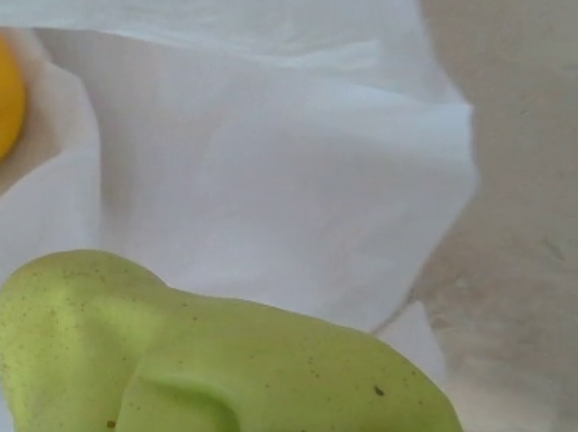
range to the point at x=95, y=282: 3.5 inches
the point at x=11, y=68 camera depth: 9.3 inches
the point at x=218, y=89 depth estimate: 9.4 inches
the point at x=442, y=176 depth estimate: 7.9 inches
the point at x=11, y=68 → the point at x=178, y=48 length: 2.7 inches
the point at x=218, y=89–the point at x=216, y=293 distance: 3.1 inches
